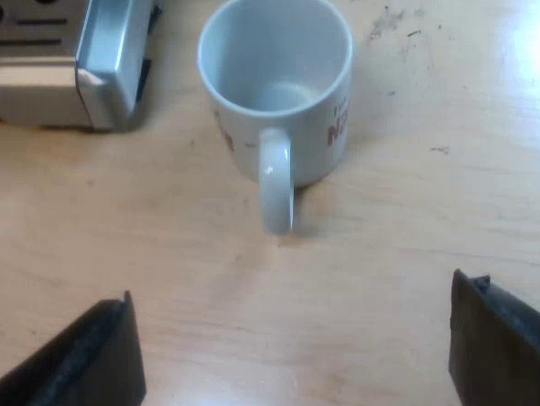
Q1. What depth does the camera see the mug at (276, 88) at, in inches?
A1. 15.0

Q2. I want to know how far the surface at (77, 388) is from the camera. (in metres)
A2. 0.078

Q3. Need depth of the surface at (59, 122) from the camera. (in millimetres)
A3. 373

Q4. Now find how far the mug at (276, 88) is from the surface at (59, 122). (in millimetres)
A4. 145

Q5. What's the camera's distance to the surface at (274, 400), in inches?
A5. 12.4

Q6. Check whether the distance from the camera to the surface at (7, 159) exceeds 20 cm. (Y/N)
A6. Y

